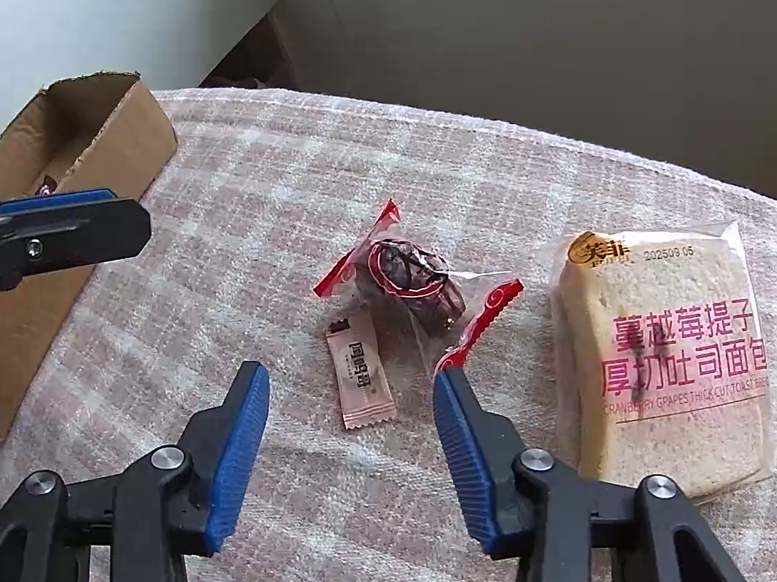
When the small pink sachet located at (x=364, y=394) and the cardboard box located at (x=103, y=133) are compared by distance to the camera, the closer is the small pink sachet.
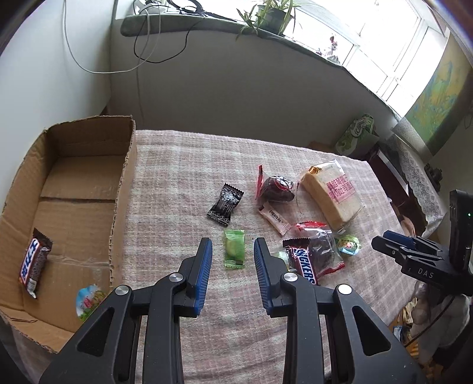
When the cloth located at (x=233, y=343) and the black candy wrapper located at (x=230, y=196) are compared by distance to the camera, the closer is the cloth.
